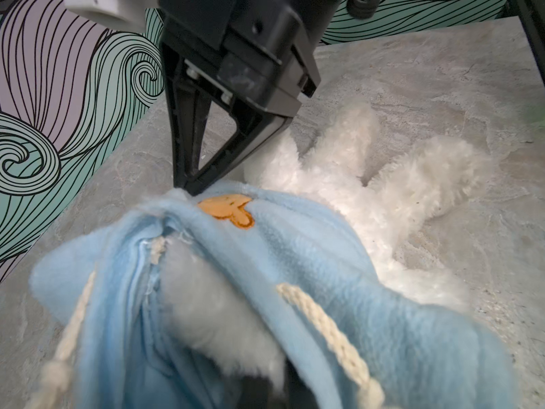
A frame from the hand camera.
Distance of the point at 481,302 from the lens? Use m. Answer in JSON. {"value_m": 0.185}
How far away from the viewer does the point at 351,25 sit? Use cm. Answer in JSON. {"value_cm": 51.6}
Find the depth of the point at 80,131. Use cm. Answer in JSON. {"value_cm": 49.1}
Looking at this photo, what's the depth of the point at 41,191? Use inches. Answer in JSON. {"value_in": 17.4}
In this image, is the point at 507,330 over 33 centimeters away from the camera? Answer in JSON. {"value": false}
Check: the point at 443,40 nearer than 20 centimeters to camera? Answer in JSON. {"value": false}
